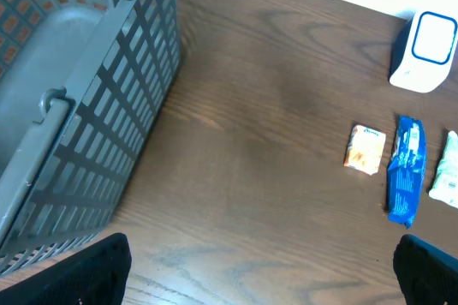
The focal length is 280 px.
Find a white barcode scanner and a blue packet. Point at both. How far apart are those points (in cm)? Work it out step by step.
White barcode scanner: at (425, 44), depth ≈ 48.4 cm
Blue packet: at (407, 164), depth ≈ 47.2 cm
Offset in the image plane ≈ 21.3 cm
Depth offset = 48.4 − 47.2 = 1.2 cm
Total distance = √(offset in the image plane² + depth offset²) = √(21.3² + 1.2²) = 21.3 cm
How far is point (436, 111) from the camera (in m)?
0.536
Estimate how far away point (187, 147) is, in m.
0.466
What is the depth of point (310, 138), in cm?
49.4
